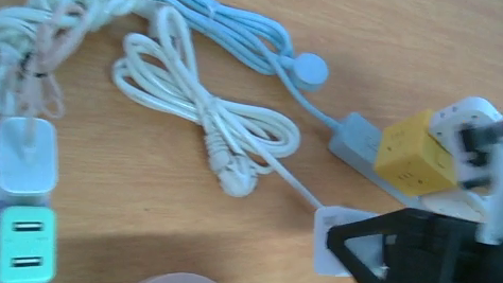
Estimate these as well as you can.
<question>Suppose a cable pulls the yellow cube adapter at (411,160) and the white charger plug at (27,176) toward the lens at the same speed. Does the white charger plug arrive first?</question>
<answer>yes</answer>
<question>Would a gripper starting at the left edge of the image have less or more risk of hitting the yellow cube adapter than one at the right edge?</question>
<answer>less</answer>
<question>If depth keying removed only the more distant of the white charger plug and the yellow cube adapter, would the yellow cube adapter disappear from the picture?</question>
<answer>yes</answer>
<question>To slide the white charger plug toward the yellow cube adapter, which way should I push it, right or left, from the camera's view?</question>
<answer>right</answer>
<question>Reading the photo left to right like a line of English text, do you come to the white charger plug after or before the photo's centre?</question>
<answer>before</answer>
